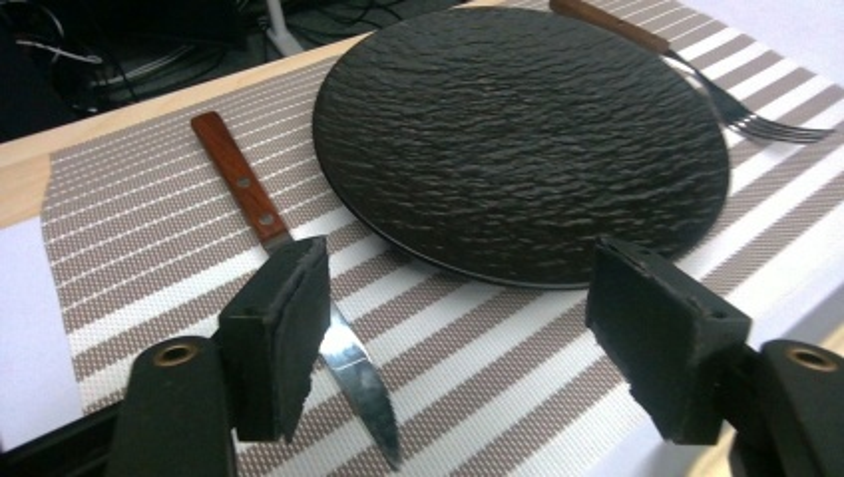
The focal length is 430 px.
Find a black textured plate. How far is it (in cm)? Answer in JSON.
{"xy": [516, 140], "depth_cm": 23.1}
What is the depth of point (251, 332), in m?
0.067
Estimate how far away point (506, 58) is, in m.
0.267
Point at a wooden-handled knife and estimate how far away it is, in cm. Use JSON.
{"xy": [259, 211], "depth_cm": 20.0}
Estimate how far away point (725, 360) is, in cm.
6.9
